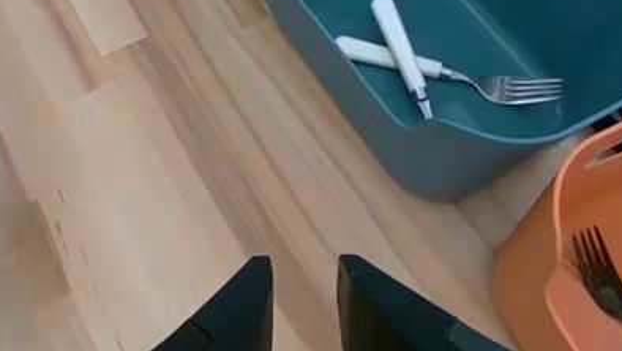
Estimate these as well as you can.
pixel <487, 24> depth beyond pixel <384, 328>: 14.0 inches
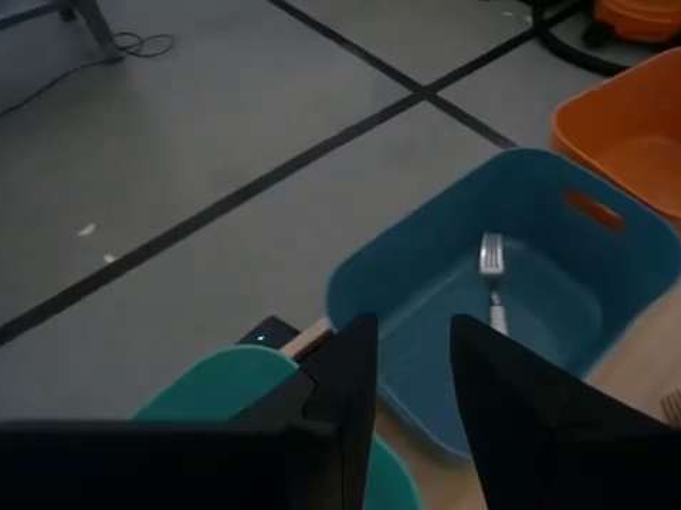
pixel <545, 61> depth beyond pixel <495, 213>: 70.2 inches
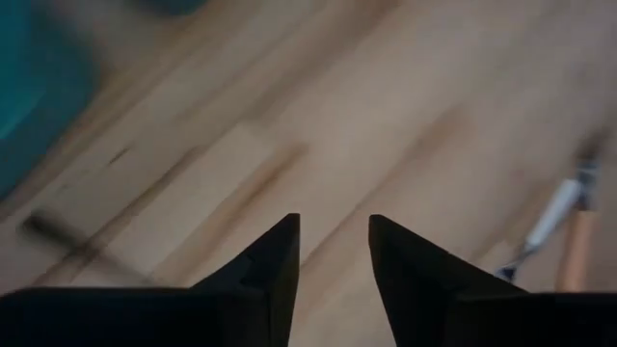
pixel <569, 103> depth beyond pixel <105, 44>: 3.2 inches
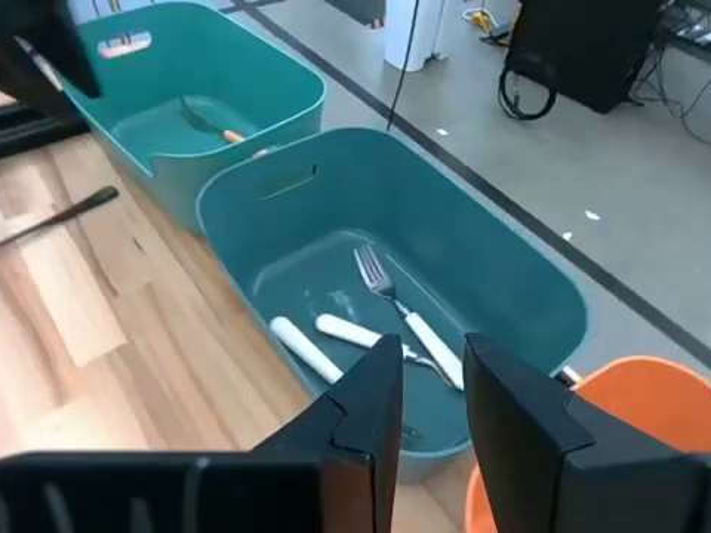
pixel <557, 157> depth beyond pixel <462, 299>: 62.6 inches
